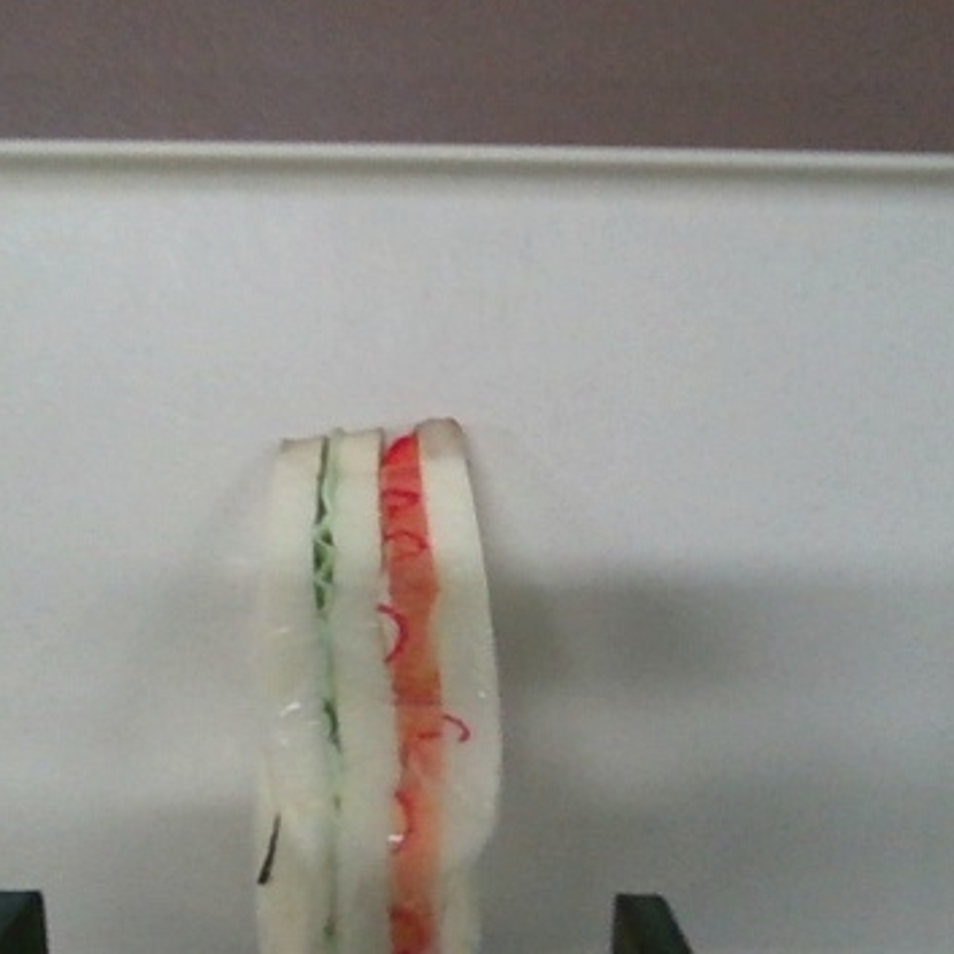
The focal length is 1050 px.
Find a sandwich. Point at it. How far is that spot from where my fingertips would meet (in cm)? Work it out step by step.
Where the fingertips would meet: pixel (337, 917), depth: about 16.3 cm
Sandwich: pixel (368, 744), depth: about 20.4 cm
Ahead = object depth - fingertip depth = 20.4 - 16.3 = 4.1 cm
Right of the fingertips: about 0.3 cm
Down from the fingertips: about -2.1 cm
Straight-line distance = sqrt(ahead^2 + right^2 + down^2) = sqrt(4.1^2 + 0.3^2 + (-2.1)^2) = 4.6 cm
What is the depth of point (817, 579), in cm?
27.7
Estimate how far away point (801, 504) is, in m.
0.274
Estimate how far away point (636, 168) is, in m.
0.257
